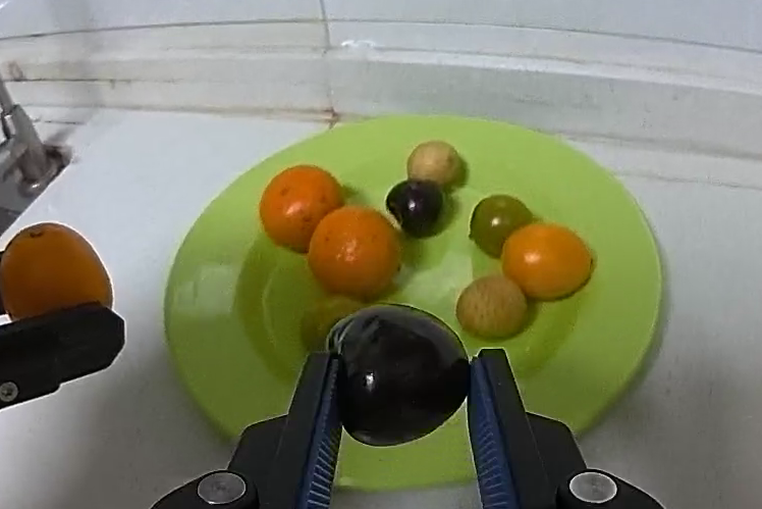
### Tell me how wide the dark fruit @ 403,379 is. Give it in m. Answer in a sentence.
The true width of the dark fruit @ 403,379 is 0.023 m.

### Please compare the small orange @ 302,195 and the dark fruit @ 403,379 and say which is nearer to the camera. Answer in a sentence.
Looking at the small orange @ 302,195 and the dark fruit @ 403,379, the camera sits closer to the dark fruit.

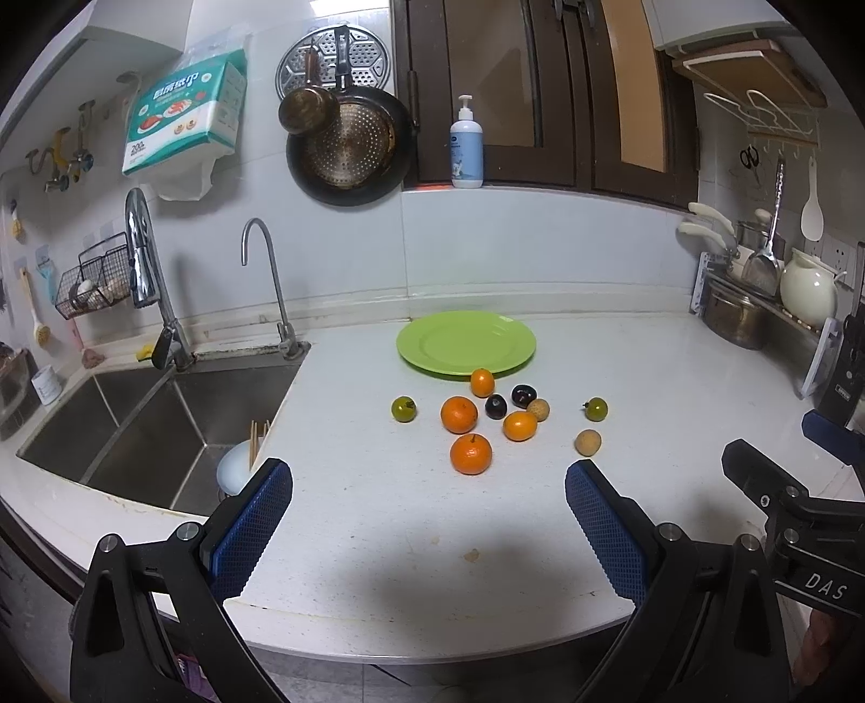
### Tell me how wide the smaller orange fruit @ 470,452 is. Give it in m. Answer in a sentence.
The true width of the smaller orange fruit @ 470,452 is 0.038 m.

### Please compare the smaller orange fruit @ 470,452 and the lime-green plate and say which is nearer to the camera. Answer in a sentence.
Looking at the smaller orange fruit @ 470,452 and the lime-green plate, the camera sits closer to the smaller orange fruit.

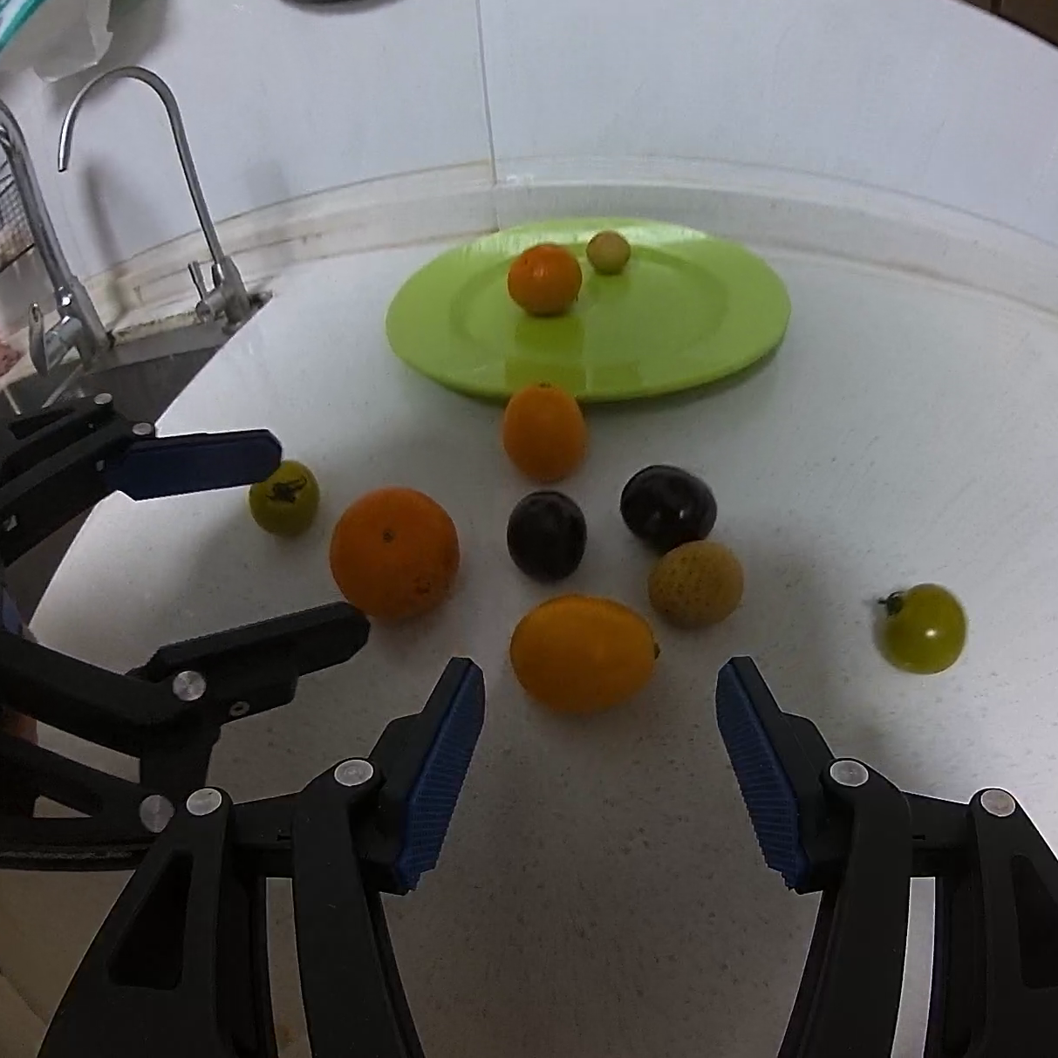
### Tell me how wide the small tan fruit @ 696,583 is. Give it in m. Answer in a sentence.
The true width of the small tan fruit @ 696,583 is 0.027 m.

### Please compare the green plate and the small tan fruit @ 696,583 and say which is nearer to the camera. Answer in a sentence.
Looking at the green plate and the small tan fruit @ 696,583, the camera sits closer to the small tan fruit.

